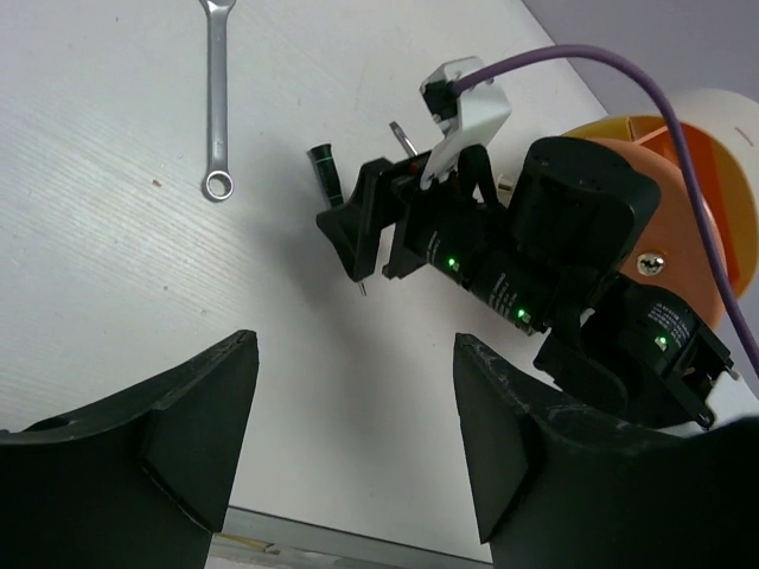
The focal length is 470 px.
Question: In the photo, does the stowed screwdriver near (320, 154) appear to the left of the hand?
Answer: yep

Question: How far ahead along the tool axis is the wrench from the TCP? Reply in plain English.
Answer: Still 249 mm.

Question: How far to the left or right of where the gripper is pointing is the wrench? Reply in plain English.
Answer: About 122 mm to the left.

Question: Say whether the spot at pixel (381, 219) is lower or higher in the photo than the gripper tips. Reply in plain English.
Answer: The spot at pixel (381, 219) is higher in the photo.

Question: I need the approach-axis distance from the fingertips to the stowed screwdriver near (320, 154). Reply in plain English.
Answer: 282 mm or so.

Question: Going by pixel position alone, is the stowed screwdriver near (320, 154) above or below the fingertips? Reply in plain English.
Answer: The stowed screwdriver near (320, 154) appears above the fingertips in the image.

